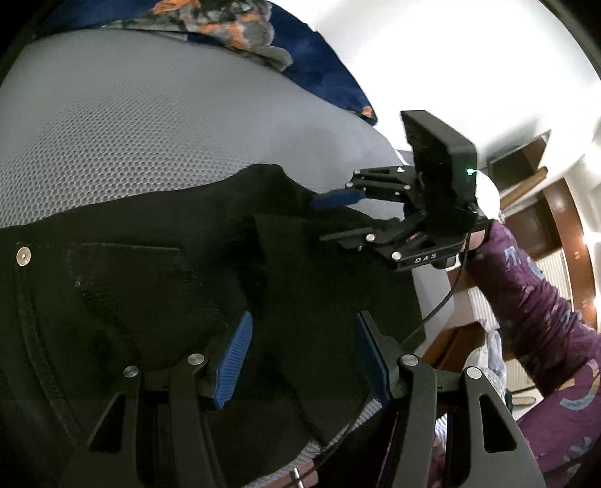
### What depth does the camera see the point at (145, 90) at? In mm, please.
about 161 millimetres

### What's the distance between the point at (304, 204) and the point at (355, 373)? In mm, please.
about 177 millimetres

### Which of the two, the point at (195, 215) or the point at (304, 204), is further from the camera?
the point at (304, 204)

### Judging from the image, how far is the point at (211, 133) from the point at (145, 90)? In mm, please.
about 103 millimetres

### What's the depth to the point at (305, 132)? In mm, please.
about 325 millimetres

### Is the point at (355, 373) further back in the scene than the point at (164, 201)? Write 1 for yes and 0 for no.
1

### Give the 3D distance separating the point at (164, 201) and the point at (305, 132). In mm, please.
about 265 millimetres

### I'd like the distance from the camera to the point at (211, 133). In mm, please.
about 206 millimetres

